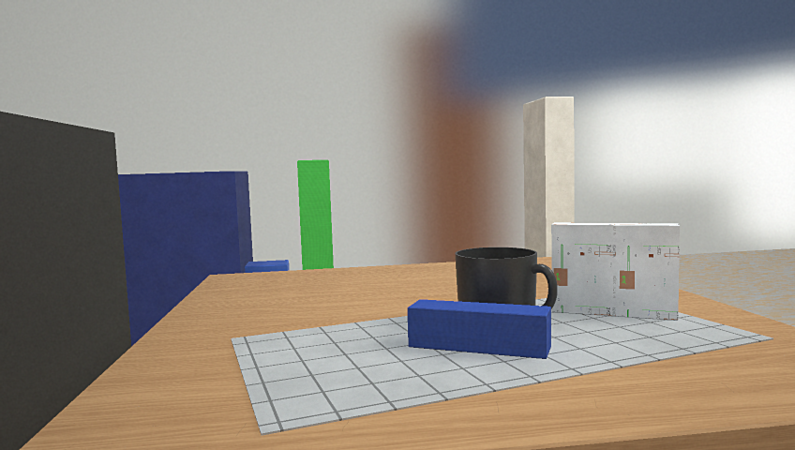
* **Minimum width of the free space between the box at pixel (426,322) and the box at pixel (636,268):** 0.139 meters
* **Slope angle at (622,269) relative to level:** 90 degrees
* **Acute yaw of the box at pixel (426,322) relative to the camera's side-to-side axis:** 21 degrees
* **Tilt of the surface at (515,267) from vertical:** 1 degree
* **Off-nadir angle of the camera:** 84 degrees
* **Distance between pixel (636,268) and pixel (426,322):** 0.264 meters
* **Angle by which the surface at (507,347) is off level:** 90 degrees
